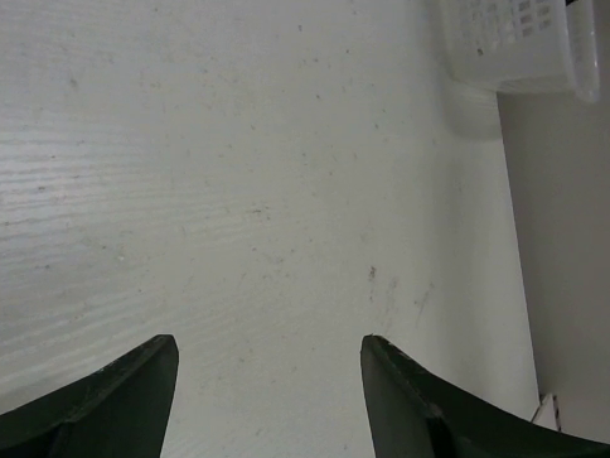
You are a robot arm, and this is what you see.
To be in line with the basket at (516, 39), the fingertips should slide 8.1 in right.
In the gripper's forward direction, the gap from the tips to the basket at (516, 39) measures 13.9 in.
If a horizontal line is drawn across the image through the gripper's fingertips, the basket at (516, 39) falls above it.
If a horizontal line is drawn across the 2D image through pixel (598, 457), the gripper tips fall above it.
